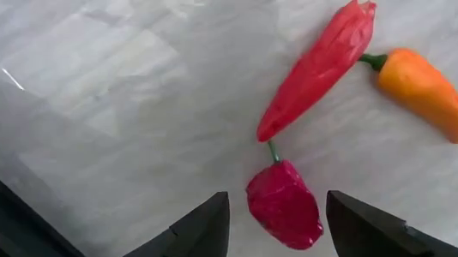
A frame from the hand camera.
If the arm picks up the orange chili @ [422, 82] and sets it down on the long red chili @ [317, 68], is its sideways motion in the image leftward?
Answer: yes
Turning the picture a quarter turn counterclockwise, is the orange chili @ [422, 82] then above or below the long red chili @ [317, 68]?
Answer: above
